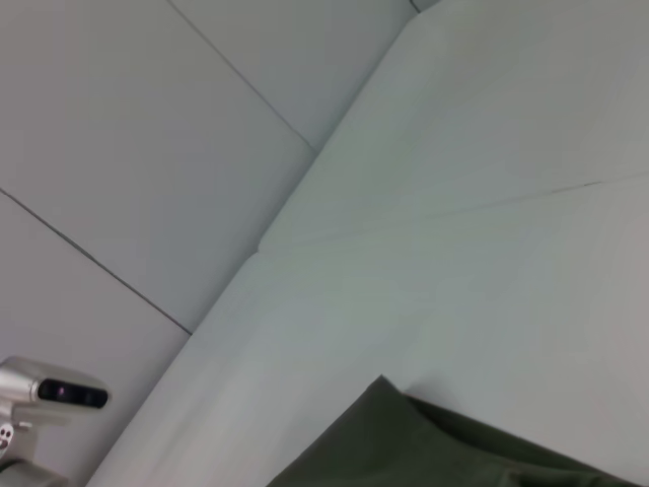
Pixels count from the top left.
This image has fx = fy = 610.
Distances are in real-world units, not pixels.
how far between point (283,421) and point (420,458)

203mm

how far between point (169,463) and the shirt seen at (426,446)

394mm

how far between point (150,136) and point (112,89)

85mm

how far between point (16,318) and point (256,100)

499mm

